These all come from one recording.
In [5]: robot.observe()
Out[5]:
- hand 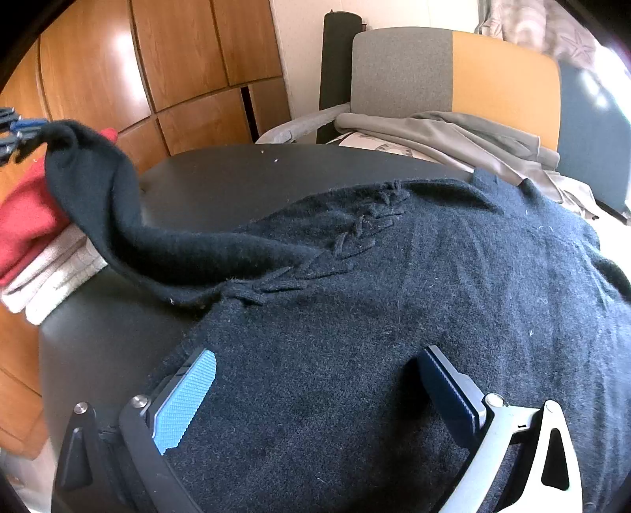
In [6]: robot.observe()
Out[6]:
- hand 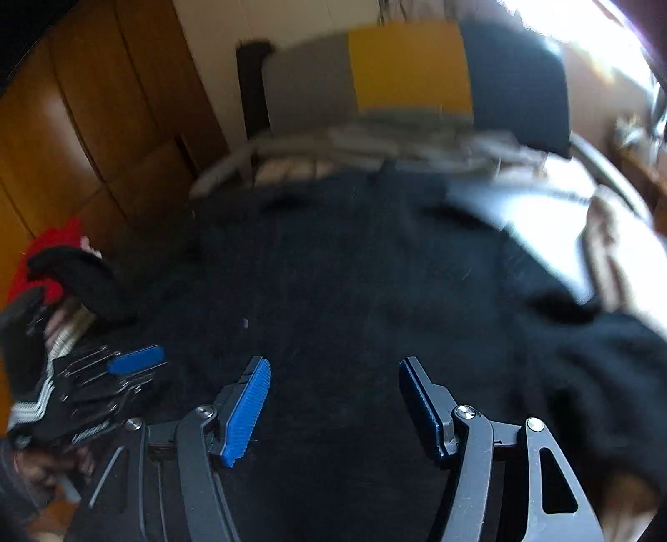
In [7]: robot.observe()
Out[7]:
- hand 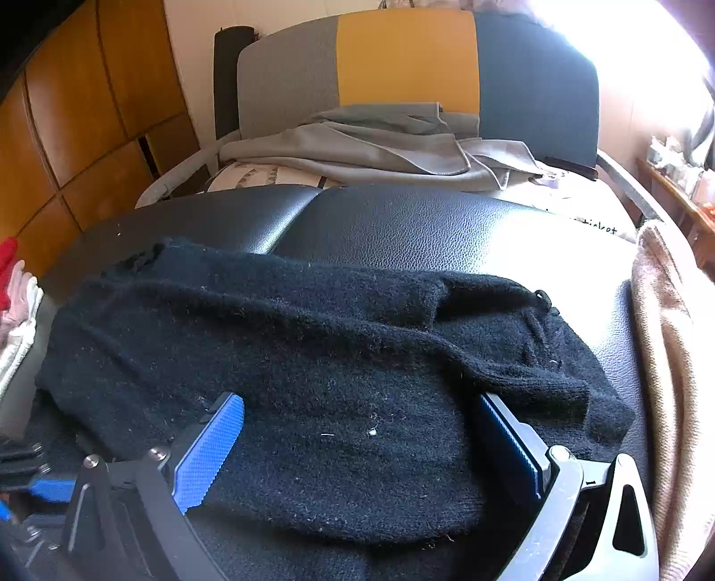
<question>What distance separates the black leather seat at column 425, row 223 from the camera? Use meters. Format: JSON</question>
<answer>{"value_m": 0.213}</answer>
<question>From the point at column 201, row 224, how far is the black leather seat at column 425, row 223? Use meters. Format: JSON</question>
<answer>{"value_m": 0.243}</answer>
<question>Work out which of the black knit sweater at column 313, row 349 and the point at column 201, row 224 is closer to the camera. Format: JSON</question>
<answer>{"value": "black knit sweater at column 313, row 349"}</answer>
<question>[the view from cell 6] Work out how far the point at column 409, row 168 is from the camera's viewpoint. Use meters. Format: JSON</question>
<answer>{"value_m": 0.335}</answer>
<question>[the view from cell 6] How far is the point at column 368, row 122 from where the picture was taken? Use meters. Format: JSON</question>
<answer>{"value_m": 0.650}</answer>
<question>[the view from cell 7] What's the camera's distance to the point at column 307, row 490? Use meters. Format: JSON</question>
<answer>{"value_m": 0.084}</answer>
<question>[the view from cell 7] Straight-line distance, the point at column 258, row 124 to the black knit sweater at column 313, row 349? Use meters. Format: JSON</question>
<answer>{"value_m": 0.913}</answer>
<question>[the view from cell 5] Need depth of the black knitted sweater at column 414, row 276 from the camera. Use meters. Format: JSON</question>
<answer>{"value_m": 0.137}</answer>
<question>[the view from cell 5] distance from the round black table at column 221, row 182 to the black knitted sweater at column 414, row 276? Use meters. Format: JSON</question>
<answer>{"value_m": 0.307}</answer>
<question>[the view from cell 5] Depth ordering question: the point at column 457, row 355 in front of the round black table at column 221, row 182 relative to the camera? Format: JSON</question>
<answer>{"value": true}</answer>
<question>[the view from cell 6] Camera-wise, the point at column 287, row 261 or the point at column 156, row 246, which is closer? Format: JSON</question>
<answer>{"value": "point at column 287, row 261"}</answer>
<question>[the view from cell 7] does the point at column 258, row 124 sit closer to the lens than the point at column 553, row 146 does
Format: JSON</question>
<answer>{"value": false}</answer>
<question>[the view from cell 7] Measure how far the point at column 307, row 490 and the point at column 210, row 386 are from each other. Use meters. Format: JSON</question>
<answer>{"value_m": 0.067}</answer>
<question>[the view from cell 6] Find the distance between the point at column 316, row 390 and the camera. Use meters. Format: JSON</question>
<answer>{"value_m": 0.163}</answer>
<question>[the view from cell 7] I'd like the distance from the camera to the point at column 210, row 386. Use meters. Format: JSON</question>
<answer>{"value_m": 0.115}</answer>
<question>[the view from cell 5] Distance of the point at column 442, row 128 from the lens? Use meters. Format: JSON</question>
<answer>{"value_m": 0.496}</answer>
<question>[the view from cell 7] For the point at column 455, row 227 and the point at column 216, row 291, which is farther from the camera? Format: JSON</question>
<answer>{"value": "point at column 455, row 227"}</answer>
